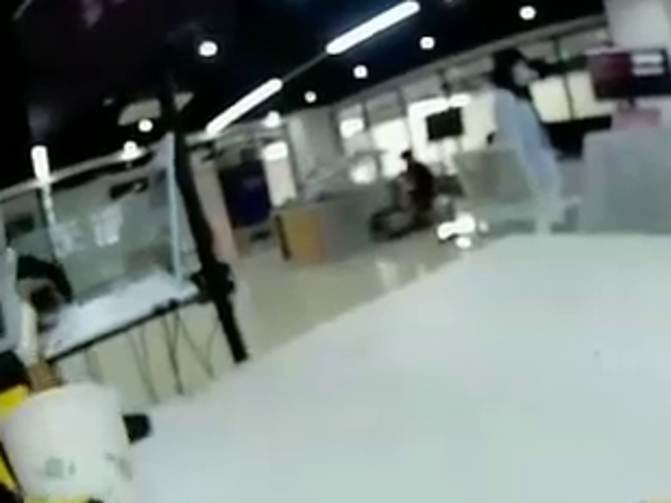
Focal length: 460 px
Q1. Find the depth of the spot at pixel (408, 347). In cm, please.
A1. 66.0

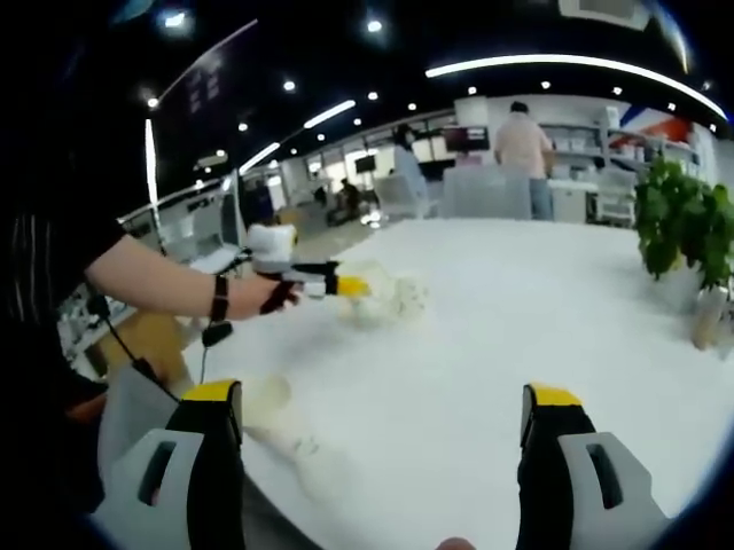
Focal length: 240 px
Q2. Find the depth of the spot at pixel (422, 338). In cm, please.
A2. 40.0

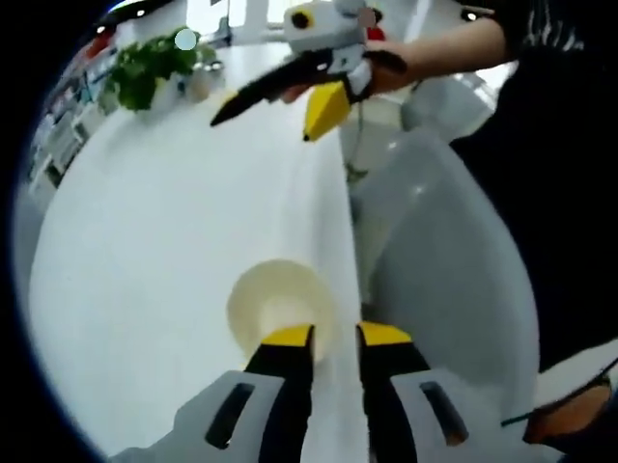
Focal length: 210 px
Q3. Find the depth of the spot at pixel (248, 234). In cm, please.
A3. 26.4

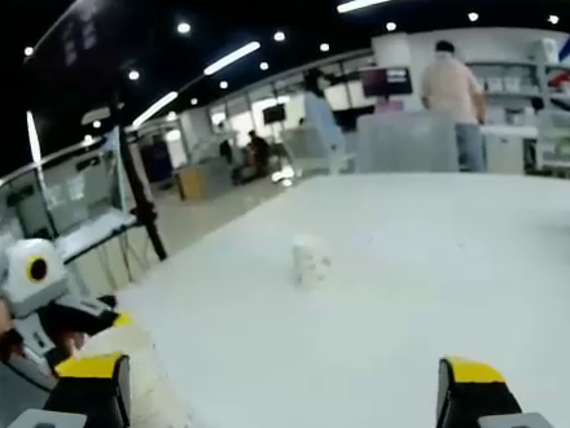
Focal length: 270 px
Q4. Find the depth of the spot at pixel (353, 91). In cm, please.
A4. 519.4

